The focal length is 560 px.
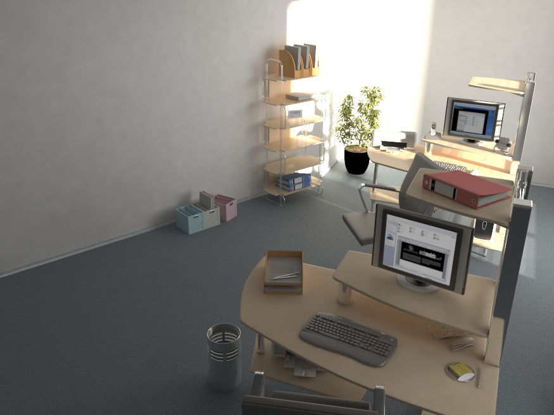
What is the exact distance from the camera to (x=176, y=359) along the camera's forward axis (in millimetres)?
3829

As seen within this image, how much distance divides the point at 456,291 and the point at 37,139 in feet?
11.6

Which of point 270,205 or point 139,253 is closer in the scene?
point 139,253

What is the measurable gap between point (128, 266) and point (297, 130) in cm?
260

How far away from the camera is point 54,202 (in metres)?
4.89

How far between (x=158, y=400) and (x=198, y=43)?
3.30 m

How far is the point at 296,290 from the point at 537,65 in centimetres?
466

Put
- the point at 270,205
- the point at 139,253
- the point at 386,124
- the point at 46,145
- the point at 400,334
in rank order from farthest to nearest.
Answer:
the point at 386,124 → the point at 270,205 → the point at 139,253 → the point at 46,145 → the point at 400,334

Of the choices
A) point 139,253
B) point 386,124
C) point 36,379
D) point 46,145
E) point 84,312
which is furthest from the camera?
point 386,124

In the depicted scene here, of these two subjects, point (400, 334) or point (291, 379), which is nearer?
point (400, 334)

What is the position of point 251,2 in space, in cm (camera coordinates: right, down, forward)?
(-26, -204, 553)

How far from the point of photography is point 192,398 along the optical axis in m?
3.49

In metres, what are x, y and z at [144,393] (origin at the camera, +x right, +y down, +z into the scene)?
(-0.83, 1.16, 3.53)

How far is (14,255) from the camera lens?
481 cm

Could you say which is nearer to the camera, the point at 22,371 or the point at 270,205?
the point at 22,371

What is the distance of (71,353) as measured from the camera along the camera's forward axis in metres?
3.87

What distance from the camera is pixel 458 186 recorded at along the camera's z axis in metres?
2.59

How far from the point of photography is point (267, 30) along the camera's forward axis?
18.9 feet

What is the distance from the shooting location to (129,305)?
4.40 m

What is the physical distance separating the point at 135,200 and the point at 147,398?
235 cm

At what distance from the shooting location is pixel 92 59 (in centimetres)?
470

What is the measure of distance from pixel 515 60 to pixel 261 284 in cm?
466

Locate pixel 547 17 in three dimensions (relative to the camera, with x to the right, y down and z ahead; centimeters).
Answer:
(295, -208, 608)
